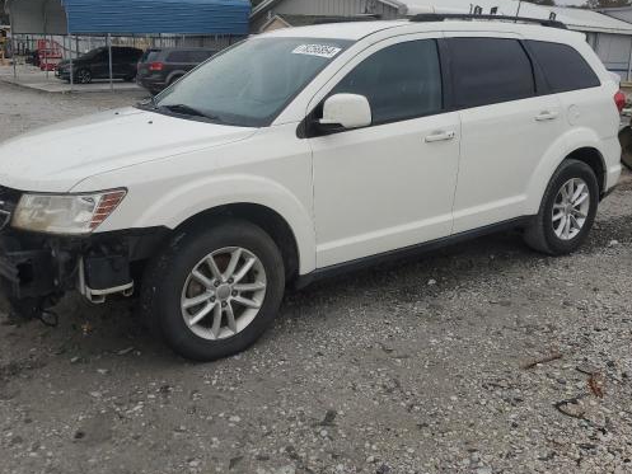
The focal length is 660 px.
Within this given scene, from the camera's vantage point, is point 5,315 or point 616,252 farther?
point 616,252

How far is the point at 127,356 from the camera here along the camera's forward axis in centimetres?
364

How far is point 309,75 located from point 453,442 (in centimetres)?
215

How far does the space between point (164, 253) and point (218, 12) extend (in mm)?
23350

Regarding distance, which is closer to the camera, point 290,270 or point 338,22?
point 290,270

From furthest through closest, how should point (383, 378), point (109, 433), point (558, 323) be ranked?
point (558, 323)
point (383, 378)
point (109, 433)

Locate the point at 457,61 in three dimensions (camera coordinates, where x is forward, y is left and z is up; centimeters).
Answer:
(442, -95, 118)

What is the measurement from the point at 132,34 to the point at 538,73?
21938 millimetres

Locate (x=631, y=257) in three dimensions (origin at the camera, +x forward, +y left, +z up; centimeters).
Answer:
(548, -257, -16)

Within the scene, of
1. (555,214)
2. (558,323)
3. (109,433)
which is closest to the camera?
(109,433)

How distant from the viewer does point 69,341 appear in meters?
3.80

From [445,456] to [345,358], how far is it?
936mm

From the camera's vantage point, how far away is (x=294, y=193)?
3.64 m

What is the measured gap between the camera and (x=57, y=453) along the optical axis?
2.83 m

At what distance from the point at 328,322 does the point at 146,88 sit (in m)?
18.9

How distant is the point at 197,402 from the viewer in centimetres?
323

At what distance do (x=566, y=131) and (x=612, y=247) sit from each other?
1.26 meters

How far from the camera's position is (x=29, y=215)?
3124mm

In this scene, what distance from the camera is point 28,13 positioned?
29.6 metres

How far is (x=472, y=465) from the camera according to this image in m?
2.83

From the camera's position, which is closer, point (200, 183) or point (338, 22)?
point (200, 183)

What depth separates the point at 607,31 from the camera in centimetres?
2818

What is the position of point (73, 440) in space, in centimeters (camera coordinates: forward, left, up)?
(292, 108, -90)
